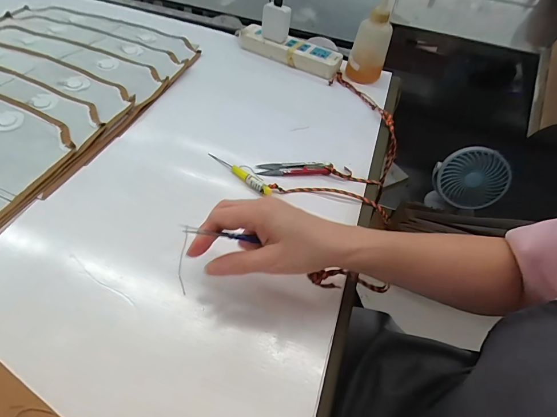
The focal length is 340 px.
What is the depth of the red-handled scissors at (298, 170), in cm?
45.1
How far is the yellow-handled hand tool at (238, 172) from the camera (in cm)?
44.0
